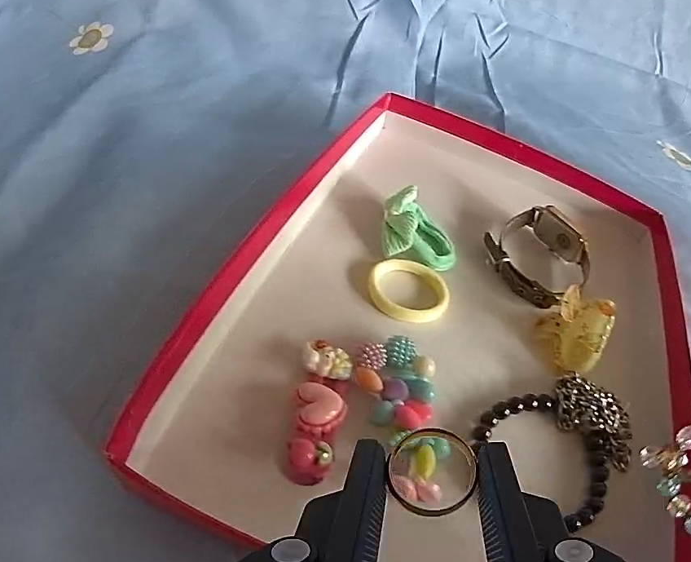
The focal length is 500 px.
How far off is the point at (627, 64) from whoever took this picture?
Approximately 440 mm.
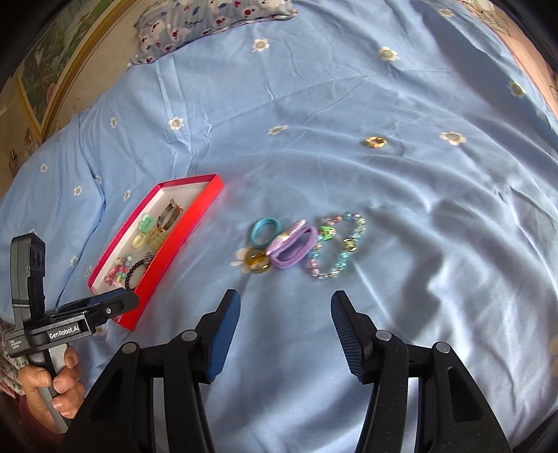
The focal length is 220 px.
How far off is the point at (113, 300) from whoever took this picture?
Approximately 145 mm.
